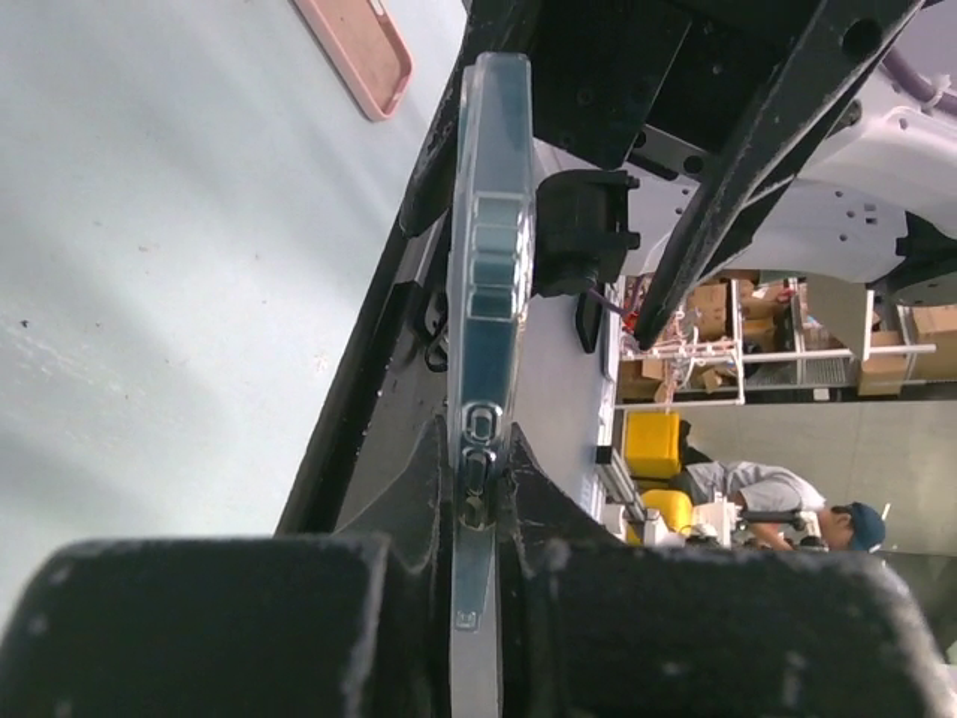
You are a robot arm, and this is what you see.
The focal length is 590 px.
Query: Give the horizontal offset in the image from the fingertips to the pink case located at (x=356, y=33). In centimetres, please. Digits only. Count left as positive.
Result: 8.4
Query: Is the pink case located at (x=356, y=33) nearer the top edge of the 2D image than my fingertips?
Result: yes
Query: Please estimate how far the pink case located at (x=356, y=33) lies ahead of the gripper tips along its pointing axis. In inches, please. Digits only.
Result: 13.6
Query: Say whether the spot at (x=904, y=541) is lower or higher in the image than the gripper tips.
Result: lower
